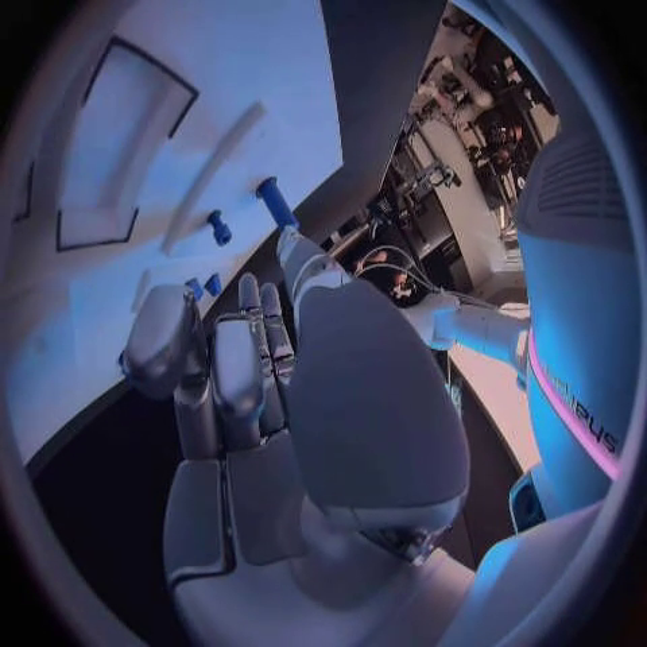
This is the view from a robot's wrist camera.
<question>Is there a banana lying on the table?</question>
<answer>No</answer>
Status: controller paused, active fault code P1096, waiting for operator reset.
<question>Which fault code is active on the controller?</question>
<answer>The active fault code is P1096.</answer>
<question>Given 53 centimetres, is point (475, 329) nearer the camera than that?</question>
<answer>yes</answer>
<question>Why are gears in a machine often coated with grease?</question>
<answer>Grease reduces friction and wear between the gear teeth.</answer>
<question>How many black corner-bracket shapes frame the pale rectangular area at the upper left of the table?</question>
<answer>Two</answer>
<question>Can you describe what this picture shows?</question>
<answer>A fisheye view from a robot's wrist shows a grey robotic hand over a pale table with small blue objects on it, with a cluttered area in the background.</answer>
